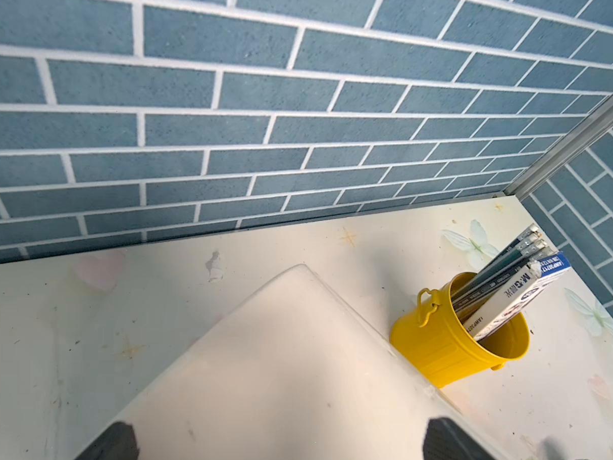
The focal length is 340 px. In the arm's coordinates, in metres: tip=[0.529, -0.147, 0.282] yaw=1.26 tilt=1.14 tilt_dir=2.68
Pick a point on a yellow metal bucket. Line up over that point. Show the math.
Yellow metal bucket: at (431, 338)
Spot straight below the gripper: (259, 438)
Error right in the picture ~ 0.237 m
Error up in the picture ~ 0.121 m
Picture right, in the arm's axes = (cos(yaw), sin(yaw)) = (cos(1.26), sin(1.26)) = (0.306, 0.952)
Picture up, in the arm's axes = (-sin(yaw), cos(yaw)) = (-0.952, 0.306)
Move = error right * picture right + error up * picture up = 0.237 * (0.306, 0.952) + 0.121 * (-0.952, 0.306) = (-0.043, 0.263) m
Target = tip + move = (0.529, -0.147) + (-0.043, 0.263) = (0.486, 0.116) m
Distance to move = sqrt((-0.043)**2 + 0.263**2) = 0.266 m
Lined up already (within 0.02 m)? 0.266 >= 0.02, so no
